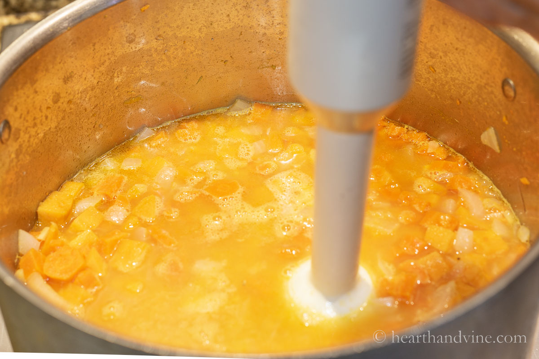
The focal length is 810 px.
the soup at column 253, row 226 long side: 261 millimeters
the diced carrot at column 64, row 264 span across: 21 millimeters
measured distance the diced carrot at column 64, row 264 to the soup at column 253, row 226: 98 millimeters
